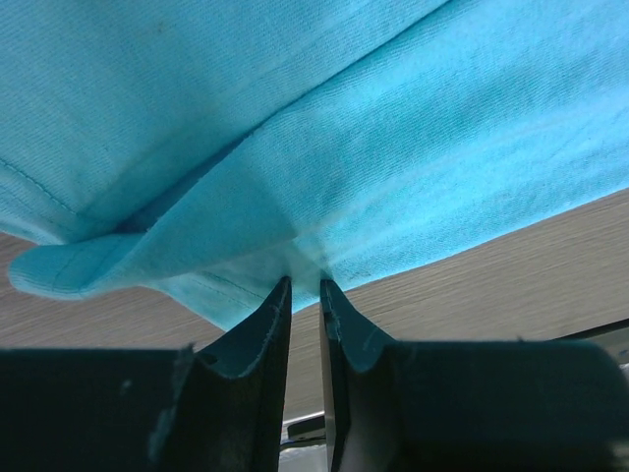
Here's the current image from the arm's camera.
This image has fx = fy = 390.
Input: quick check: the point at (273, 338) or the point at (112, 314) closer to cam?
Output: The point at (273, 338)
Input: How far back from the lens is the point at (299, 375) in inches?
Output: Approximately 9.4 inches
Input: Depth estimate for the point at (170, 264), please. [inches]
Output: Approximately 4.5 inches
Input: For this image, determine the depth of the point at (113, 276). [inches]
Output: Approximately 4.2 inches
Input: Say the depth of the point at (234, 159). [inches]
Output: Approximately 3.8 inches
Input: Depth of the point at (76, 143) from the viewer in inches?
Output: Approximately 3.3 inches
